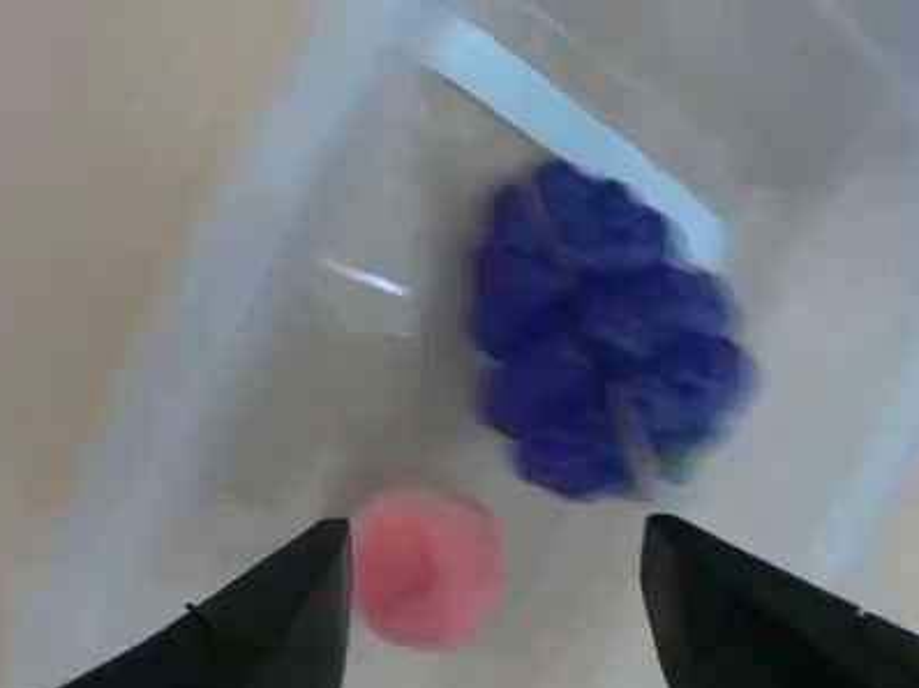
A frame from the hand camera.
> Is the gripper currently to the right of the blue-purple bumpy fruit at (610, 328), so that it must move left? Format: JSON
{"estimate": false}
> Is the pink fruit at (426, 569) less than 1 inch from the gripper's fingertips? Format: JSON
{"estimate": false}
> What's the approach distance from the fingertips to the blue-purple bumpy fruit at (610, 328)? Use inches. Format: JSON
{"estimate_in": 1.1}
